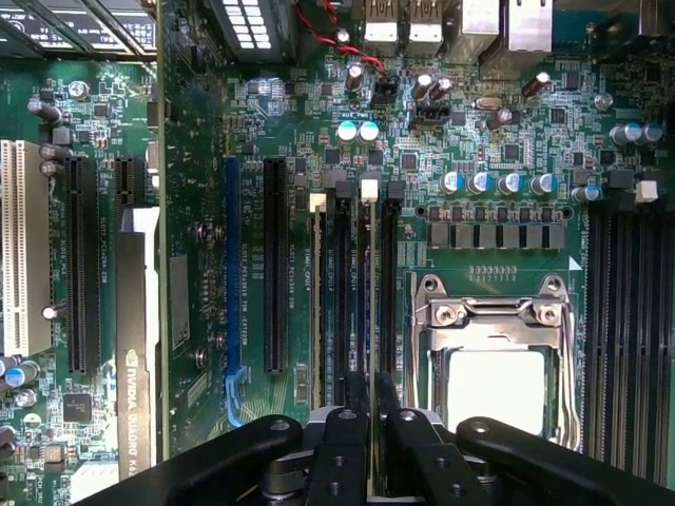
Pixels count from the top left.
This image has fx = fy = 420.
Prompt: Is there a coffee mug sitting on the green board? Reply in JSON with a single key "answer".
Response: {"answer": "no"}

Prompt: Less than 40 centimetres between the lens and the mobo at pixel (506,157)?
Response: yes

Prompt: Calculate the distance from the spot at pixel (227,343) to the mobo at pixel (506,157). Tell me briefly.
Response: Roughly 14.6 centimetres in a straight line.

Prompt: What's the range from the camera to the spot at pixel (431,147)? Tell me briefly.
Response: Roughly 18.1 centimetres.

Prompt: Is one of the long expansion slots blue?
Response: Yes, one is blue.

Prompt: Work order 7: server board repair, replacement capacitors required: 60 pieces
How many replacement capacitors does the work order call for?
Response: 60 pieces

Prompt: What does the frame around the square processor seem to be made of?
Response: It seems to be made of shiny metal.

